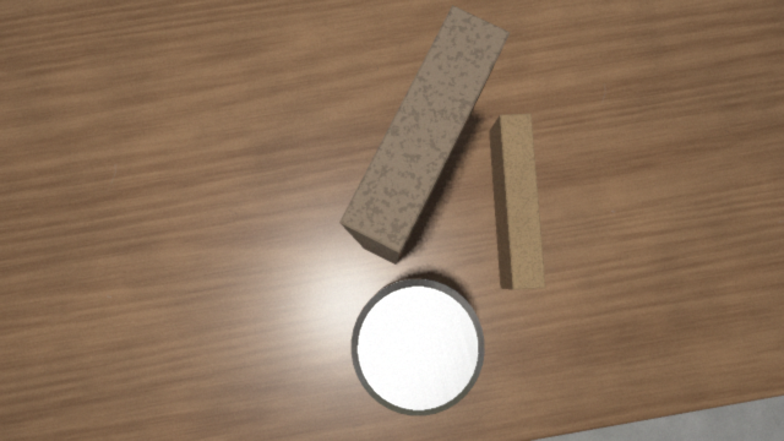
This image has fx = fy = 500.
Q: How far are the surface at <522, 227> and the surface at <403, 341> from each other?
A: 13 centimetres
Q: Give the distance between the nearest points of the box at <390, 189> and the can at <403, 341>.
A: 1 centimetre
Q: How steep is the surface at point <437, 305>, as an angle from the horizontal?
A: 0 deg
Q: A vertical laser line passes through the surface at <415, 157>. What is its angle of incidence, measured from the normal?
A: 0 deg
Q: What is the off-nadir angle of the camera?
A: 7 deg
